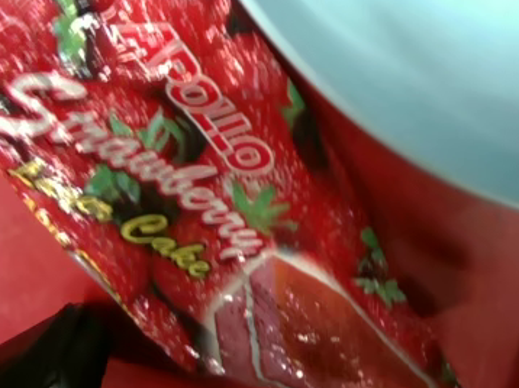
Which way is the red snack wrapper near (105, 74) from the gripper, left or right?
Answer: left
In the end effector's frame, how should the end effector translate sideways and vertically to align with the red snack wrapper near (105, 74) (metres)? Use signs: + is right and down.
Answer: -0.035, -0.050
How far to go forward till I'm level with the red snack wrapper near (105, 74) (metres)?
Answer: 0.007
